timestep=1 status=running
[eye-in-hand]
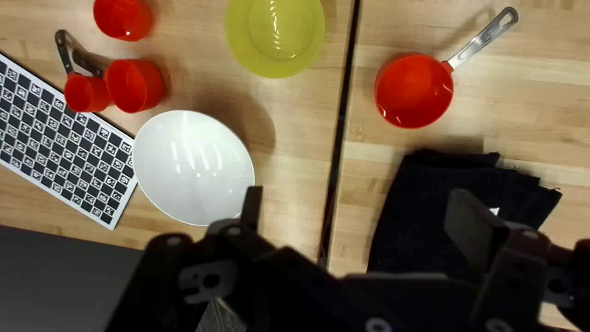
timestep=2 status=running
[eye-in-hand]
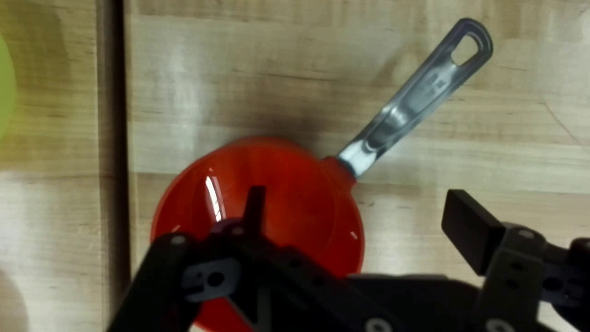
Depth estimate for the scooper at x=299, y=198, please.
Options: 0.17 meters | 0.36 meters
0.17 meters
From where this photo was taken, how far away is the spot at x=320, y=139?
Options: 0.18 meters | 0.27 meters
0.18 meters
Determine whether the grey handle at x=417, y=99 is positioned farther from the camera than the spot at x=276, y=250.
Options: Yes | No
Yes
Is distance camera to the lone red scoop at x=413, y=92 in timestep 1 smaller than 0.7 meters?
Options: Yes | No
Yes
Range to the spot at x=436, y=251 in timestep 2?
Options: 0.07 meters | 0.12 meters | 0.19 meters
0.19 meters
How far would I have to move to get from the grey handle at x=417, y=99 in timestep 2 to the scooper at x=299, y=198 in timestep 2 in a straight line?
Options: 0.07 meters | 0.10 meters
0.07 meters
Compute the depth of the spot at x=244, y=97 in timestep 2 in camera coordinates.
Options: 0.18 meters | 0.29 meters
0.18 meters
